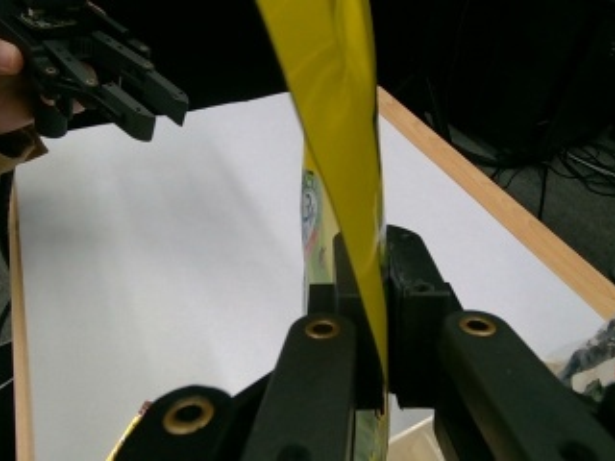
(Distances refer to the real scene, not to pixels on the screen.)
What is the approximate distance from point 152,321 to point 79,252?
0.122 metres

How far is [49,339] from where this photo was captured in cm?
37.8

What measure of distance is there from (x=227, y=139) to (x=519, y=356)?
57.3cm

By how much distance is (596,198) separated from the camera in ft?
5.292

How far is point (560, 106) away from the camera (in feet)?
4.897

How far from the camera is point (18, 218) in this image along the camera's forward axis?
0.480 metres

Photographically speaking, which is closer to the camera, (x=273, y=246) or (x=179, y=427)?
(x=179, y=427)

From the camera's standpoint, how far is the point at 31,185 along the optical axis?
1.681ft

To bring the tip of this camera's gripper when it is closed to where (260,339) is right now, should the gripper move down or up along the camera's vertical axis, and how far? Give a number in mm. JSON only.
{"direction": "down", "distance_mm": 92}

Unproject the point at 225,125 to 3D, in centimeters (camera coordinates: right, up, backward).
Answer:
(-11.7, 15.3, -61.8)

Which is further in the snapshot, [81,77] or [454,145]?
[454,145]

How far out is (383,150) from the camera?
59.8 centimetres

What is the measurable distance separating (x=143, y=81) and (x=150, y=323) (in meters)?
0.210

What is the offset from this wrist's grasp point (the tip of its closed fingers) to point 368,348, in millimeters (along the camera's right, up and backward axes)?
(-6, -15, 34)

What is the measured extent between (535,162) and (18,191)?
180.2cm

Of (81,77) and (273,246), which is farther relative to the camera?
(273,246)

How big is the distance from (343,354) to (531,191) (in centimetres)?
180.0

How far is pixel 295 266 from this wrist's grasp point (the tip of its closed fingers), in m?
0.335

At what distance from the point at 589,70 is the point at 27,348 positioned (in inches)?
68.70

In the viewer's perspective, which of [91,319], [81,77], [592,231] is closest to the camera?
[81,77]

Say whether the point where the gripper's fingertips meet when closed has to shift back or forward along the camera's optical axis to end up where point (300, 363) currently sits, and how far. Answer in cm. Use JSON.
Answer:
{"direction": "back", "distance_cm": 4.8}

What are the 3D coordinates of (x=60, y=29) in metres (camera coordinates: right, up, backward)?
(-0.174, 0.143, -0.308)

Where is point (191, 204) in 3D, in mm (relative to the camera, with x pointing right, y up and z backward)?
(-135, 30, -501)

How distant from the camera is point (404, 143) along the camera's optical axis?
61.4cm

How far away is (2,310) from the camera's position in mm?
1177

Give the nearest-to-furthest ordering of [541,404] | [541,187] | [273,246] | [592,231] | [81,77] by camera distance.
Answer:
[541,404] → [81,77] → [273,246] → [592,231] → [541,187]

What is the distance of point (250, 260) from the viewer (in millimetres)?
448
